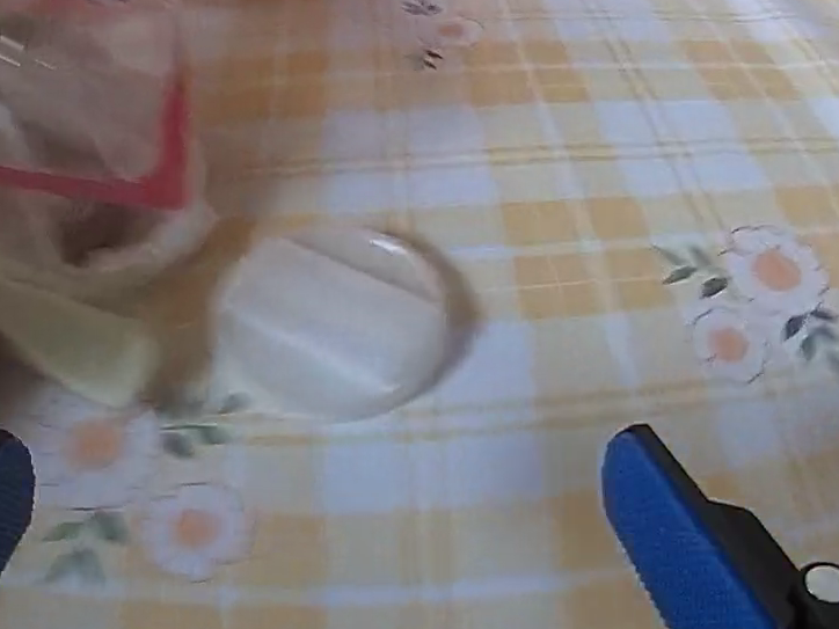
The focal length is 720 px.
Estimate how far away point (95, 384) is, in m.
0.19
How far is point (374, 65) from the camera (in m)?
0.30
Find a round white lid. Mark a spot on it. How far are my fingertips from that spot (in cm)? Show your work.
Where the fingertips would meet: at (326, 435), depth ≈ 12.9 cm
Round white lid: at (328, 319), depth ≈ 20.7 cm
Ahead = object depth − fingertip depth = 20.7 − 12.9 = 7.8 cm
Right of the fingertips ≈ 0.1 cm
Down from the fingertips ≈ -1.3 cm
Straight-line distance = √(ahead² + right² + down²) = √(7.8² + 0.1² + (-1.3)²) = 7.9 cm
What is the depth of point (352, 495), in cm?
16.8
